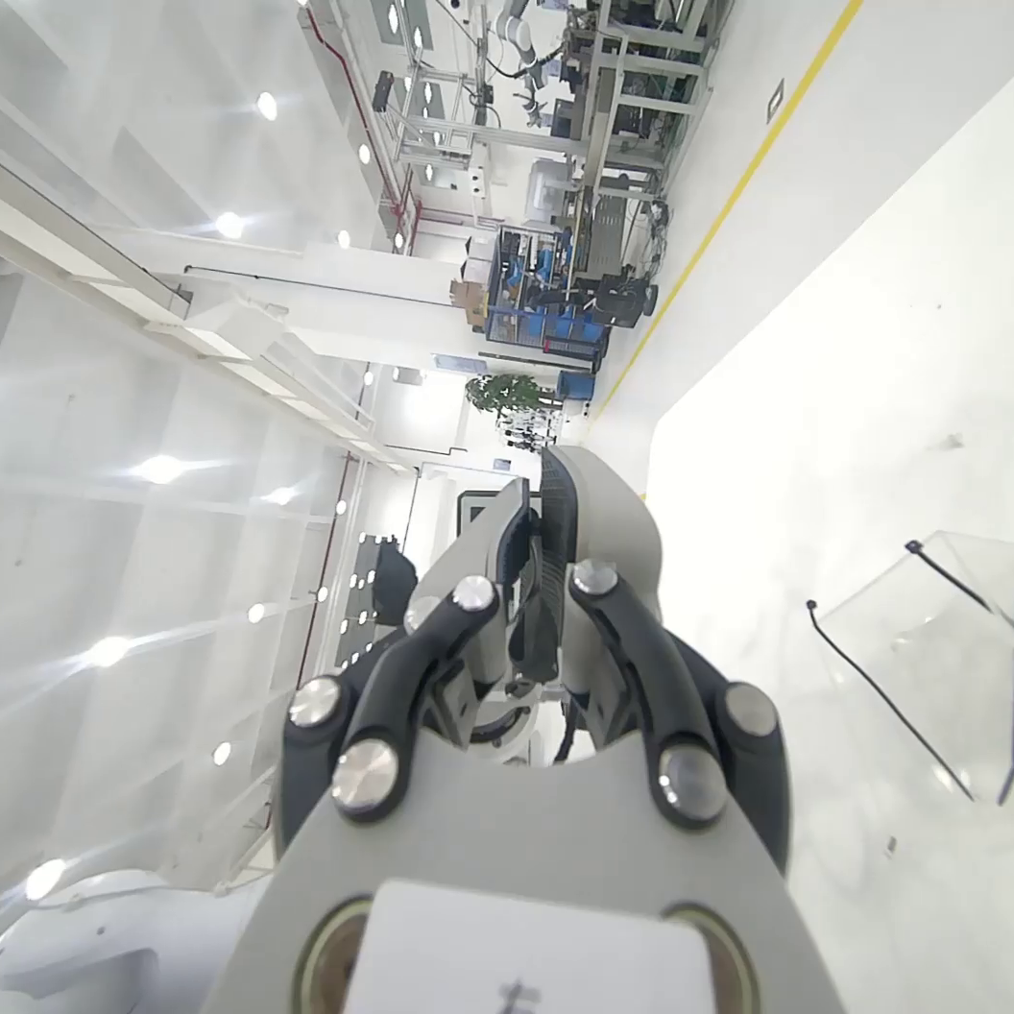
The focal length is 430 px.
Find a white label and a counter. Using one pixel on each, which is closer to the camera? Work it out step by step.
White label: pixel (519, 947), depth ≈ 4.4 cm
Counter: pixel (841, 383), depth ≈ 30.4 cm
Depths: 4.4 < 30.4
Closer: white label
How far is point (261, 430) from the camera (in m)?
5.471
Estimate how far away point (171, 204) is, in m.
4.227
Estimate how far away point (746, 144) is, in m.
2.184
